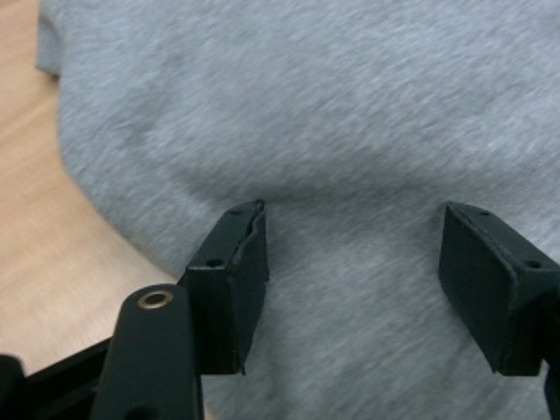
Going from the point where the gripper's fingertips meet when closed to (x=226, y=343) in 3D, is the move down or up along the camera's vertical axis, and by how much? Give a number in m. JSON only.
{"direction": "down", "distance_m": 0.017}

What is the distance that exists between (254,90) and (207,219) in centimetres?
4.8

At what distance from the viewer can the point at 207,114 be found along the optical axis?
109mm

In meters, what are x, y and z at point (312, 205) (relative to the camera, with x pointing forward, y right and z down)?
(0.100, 0.009, -0.001)

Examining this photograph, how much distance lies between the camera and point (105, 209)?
0.335 ft

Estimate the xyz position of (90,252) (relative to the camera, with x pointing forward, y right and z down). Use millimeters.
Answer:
(120, -57, 13)

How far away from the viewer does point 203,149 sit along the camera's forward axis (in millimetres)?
103

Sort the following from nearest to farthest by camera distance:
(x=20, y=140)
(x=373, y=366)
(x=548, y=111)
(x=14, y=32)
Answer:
(x=373, y=366) → (x=548, y=111) → (x=20, y=140) → (x=14, y=32)

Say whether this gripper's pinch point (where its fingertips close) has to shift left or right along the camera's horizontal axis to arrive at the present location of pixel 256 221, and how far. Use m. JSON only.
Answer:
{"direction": "left", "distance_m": 0.026}

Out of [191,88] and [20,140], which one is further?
[20,140]

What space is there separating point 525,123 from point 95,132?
131mm

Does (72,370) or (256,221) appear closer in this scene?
(72,370)

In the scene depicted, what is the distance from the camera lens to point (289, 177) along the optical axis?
9.9 cm

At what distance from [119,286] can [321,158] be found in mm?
69

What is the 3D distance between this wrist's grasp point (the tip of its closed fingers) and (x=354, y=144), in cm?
2.8

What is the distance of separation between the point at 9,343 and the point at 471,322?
0.119 metres

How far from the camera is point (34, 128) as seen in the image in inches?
5.68

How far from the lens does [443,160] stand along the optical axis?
102mm

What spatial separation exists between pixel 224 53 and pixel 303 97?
2.7cm

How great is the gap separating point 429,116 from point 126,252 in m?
0.098

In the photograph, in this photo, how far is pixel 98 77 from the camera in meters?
0.118

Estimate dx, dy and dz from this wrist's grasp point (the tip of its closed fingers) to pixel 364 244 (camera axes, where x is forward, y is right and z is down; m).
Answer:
(-0.014, 0.002, 0.001)

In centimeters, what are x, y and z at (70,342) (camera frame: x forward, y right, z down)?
(10.9, -5.7, 3.6)

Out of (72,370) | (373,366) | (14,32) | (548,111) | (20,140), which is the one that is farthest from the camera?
(14,32)

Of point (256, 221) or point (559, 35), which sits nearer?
point (256, 221)

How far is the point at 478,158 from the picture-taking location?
97mm

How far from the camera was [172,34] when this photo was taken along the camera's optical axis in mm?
125
